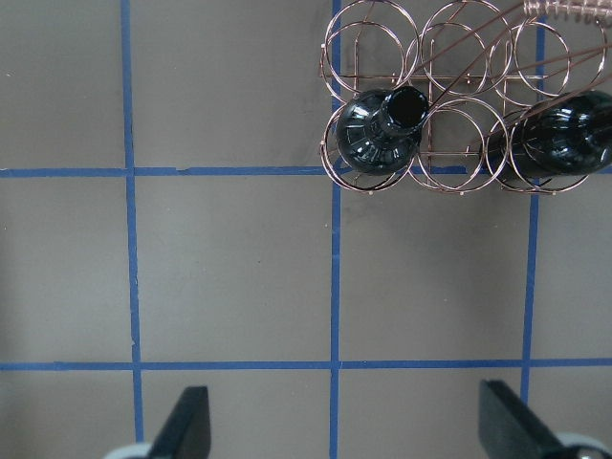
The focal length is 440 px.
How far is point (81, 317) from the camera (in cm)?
54.1
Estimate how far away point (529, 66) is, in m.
0.449
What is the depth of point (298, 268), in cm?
53.6
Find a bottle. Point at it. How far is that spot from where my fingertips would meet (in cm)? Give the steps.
Where the fingertips would meet: at (341, 392), depth ≈ 16.0 cm
Bottle: at (392, 145), depth ≈ 35.0 cm
Forward = object depth − fingertip depth = 35.0 − 16.0 = 19.0 cm
Right of the fingertips ≈ 5.3 cm
Down from the fingertips ≈ -12.4 cm
Distance = √(forward² + right² + down²) = √(19.0² + 5.3² + (-12.4)²) = 23.3 cm
